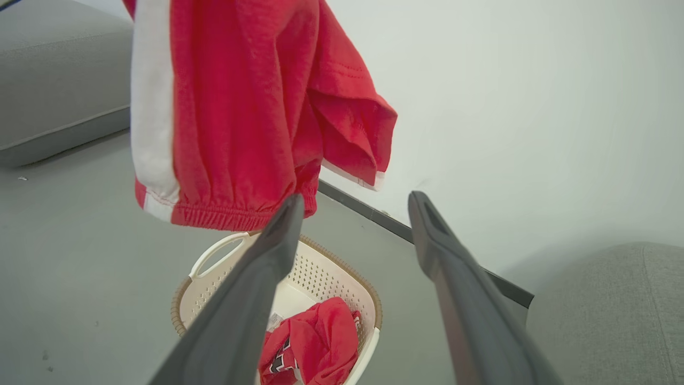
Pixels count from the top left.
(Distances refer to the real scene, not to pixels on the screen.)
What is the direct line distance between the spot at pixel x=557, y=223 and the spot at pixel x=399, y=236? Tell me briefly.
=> About 35.2 cm.
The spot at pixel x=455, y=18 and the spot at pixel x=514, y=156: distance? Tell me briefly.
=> Around 24.2 cm.
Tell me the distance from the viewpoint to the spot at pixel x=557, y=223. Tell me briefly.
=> About 45.3 cm from the camera.
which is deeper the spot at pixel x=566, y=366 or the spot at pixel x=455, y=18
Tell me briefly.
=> The farther one is the spot at pixel x=455, y=18.
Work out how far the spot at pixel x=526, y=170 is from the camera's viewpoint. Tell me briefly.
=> About 44.3 cm from the camera.
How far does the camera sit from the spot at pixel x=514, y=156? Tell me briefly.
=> 44.3 cm or so.
